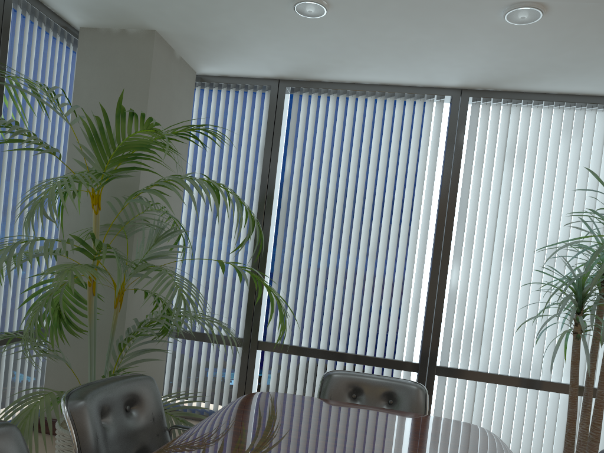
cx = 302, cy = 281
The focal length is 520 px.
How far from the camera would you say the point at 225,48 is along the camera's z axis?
3927 mm

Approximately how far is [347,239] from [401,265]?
1.67 ft

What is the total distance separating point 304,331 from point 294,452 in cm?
256

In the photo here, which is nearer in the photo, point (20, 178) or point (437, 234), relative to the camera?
point (20, 178)

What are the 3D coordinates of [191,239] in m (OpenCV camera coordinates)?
(-1.00, -0.39, 4.72)

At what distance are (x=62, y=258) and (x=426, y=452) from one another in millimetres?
3004

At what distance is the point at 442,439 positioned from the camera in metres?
2.40

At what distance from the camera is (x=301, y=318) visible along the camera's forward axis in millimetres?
4540

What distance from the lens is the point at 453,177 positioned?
422 centimetres

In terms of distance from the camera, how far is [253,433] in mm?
2184

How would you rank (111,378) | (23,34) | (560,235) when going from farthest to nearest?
1. (560,235)
2. (23,34)
3. (111,378)

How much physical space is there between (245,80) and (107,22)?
1.21m

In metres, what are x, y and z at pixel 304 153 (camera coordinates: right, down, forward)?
(0.02, -1.13, 4.58)

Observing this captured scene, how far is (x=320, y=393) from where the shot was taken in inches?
124

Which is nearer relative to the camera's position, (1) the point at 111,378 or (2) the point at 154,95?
(1) the point at 111,378

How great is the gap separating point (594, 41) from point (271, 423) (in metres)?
2.98

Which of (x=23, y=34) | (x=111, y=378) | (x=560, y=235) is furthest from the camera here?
(x=560, y=235)

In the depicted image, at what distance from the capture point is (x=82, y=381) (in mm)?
3875

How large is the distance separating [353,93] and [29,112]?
2.52 m

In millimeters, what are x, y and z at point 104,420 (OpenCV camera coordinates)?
(-855, 600, 2246)

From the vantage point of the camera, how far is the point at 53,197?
2498 mm

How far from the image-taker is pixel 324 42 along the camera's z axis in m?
3.64

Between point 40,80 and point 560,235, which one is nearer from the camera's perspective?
point 40,80
